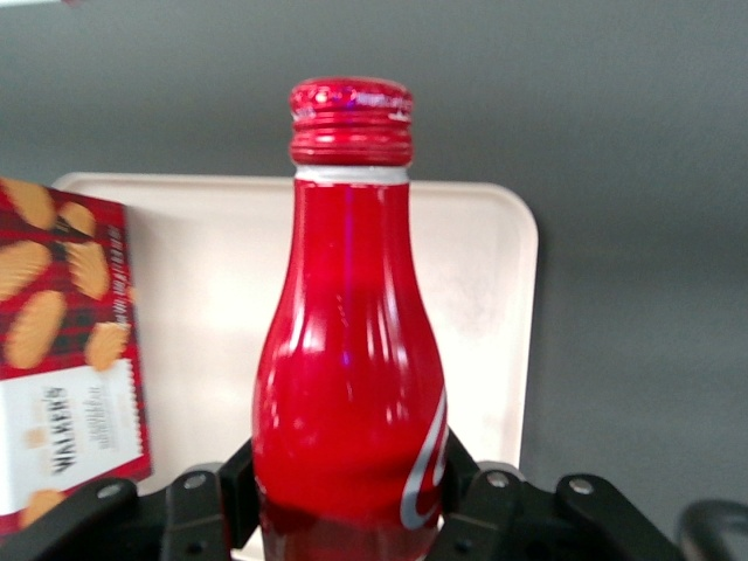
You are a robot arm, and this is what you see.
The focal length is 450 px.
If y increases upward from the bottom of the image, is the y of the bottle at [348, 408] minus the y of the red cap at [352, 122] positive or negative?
negative
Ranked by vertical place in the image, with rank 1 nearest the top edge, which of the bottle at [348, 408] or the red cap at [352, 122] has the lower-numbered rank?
the red cap
